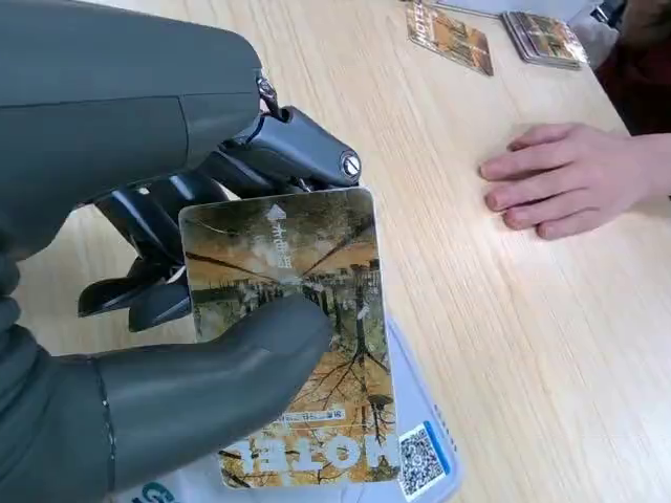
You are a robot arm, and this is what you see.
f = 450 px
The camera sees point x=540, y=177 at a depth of 29.9 cm.
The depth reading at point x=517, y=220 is 29.6 cm.
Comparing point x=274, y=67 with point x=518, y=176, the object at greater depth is point x=518, y=176.
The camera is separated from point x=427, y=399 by 20.4 cm.
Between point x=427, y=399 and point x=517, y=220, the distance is 14.9 cm.
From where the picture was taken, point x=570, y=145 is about 30.3 cm away.
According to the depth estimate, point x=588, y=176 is 30.2 cm from the camera.
